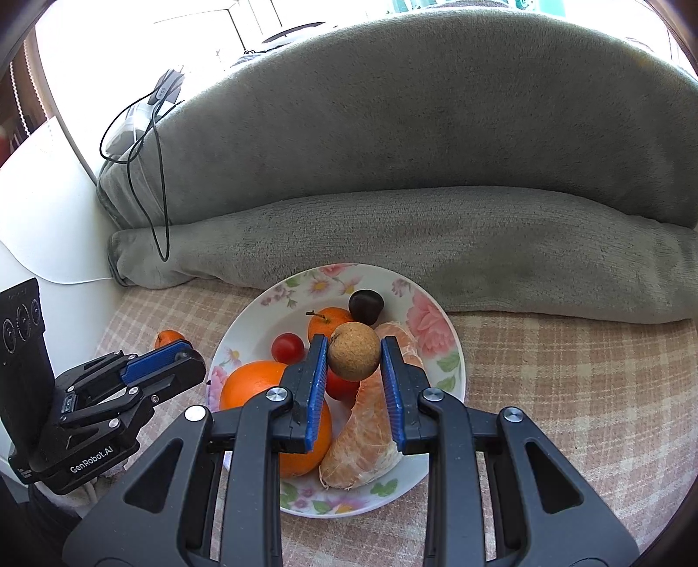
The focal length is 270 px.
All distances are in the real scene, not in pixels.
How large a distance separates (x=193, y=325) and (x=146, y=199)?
196 millimetres

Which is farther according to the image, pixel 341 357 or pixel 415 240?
pixel 415 240

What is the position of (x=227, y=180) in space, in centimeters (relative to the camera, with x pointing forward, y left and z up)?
(22.9, 11.9, 9.2)

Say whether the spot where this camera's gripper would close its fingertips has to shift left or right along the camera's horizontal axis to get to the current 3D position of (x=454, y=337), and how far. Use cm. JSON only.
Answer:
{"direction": "right", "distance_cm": 5.9}

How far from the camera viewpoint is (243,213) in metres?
0.239

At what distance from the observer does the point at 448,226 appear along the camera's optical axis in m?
0.164

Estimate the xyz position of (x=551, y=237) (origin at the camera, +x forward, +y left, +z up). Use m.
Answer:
(0.136, -0.128, 0.024)

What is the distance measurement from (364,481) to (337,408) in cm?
6.3

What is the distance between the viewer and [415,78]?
12.2 centimetres

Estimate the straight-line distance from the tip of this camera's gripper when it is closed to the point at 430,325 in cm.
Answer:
5.8

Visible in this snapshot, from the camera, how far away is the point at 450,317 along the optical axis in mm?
192

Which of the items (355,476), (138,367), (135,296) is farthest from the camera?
(135,296)

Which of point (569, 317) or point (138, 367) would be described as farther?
point (569, 317)

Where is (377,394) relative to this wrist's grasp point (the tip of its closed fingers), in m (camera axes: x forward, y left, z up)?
(0.001, -0.013, -0.025)

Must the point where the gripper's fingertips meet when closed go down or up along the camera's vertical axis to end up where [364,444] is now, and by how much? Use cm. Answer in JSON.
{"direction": "down", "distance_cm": 4.5}

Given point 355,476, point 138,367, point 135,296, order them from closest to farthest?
point 355,476
point 138,367
point 135,296

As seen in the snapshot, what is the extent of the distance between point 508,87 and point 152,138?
1.082ft

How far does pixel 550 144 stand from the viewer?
11.7 cm

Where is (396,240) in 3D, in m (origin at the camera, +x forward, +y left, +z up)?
(0.185, -0.032, 0.024)

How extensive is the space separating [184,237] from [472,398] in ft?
1.060

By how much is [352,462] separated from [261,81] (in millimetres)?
240

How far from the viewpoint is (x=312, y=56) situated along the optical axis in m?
0.125

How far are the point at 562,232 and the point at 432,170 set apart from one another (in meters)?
0.098

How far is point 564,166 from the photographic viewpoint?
12.3cm

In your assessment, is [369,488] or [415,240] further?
[415,240]

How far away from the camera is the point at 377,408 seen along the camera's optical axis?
0.123 m

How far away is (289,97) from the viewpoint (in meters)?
0.152
